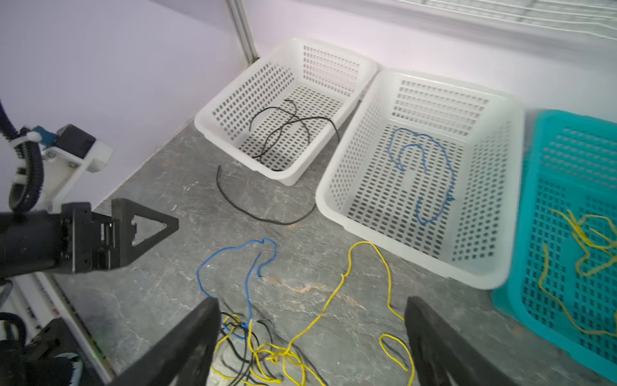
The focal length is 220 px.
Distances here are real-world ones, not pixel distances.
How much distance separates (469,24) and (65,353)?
86.5cm

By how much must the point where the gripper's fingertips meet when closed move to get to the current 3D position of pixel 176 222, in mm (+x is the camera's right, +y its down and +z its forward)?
(-182, -4, 196)

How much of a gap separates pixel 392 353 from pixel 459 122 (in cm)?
42.7

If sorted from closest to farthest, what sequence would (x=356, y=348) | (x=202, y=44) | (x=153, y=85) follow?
1. (x=356, y=348)
2. (x=153, y=85)
3. (x=202, y=44)

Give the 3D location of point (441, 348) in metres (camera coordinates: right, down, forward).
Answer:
(0.039, 0.046, 0.065)

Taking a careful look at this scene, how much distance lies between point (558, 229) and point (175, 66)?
2.942 ft

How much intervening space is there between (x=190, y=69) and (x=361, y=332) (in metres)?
0.726

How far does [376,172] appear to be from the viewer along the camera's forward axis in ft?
1.512

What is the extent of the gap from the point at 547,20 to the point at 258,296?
0.612 m

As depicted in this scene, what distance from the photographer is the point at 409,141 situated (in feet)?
1.597

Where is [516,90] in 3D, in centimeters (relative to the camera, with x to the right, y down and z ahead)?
(37.9, -16.4, 40.0)

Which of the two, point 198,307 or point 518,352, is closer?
point 198,307

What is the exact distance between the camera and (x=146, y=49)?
0.509 metres

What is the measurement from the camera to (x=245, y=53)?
724mm

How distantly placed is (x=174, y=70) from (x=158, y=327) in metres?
0.568

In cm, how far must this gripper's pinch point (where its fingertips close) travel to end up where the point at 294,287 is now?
30.8

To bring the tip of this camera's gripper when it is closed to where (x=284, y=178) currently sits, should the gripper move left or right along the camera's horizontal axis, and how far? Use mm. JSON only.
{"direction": "left", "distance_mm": 45}

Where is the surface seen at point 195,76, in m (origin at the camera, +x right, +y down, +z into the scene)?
(-0.342, -0.300, 0.634)

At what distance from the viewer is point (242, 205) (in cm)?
46.5

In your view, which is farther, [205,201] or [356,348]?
[205,201]

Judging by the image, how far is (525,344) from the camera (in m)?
0.311

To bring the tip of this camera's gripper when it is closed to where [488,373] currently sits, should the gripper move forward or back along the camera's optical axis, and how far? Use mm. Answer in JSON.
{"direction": "back", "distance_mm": 38}

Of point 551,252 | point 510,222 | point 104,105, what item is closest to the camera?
point 510,222

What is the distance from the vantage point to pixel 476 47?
1.286 feet

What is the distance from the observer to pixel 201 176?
51.3 centimetres

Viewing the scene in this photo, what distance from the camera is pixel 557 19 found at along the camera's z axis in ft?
1.041

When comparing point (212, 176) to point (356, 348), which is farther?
point (212, 176)
